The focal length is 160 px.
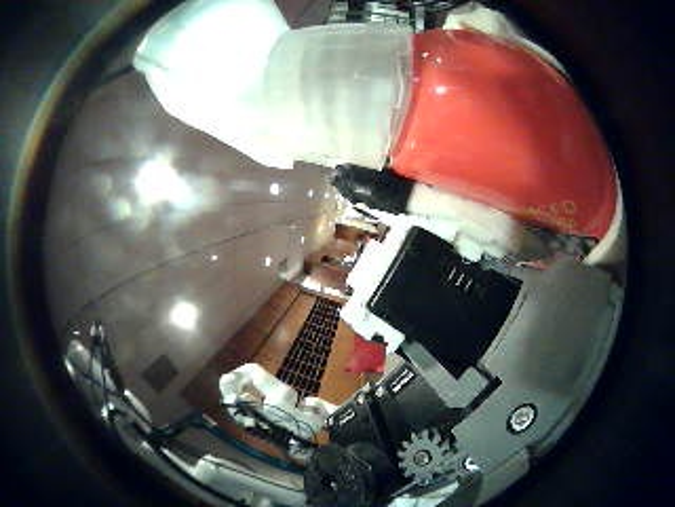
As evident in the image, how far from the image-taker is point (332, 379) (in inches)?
99.40

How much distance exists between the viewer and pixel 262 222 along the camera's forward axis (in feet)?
10.104

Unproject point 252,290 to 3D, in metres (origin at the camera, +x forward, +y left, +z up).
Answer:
(3.326, 1.887, -0.918)

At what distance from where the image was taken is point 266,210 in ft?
10.081

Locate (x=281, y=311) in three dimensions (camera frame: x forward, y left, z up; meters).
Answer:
(4.002, 1.438, -1.644)

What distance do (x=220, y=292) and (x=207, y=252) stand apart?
845 millimetres

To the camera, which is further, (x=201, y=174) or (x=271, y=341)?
(x=271, y=341)

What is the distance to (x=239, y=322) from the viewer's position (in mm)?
3092

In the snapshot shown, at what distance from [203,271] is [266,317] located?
2219 millimetres

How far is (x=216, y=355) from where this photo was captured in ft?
7.811

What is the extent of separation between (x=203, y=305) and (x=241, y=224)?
151.9cm

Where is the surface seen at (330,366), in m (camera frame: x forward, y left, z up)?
(2.786, 0.110, -2.343)

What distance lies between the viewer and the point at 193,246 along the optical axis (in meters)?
1.725

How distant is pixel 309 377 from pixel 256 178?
12.667 ft

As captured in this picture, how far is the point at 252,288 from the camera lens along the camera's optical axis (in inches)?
130.18

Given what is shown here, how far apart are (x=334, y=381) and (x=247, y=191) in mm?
3770

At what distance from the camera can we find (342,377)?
2.591 metres

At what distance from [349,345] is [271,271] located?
2603mm

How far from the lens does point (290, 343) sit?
10.444 ft
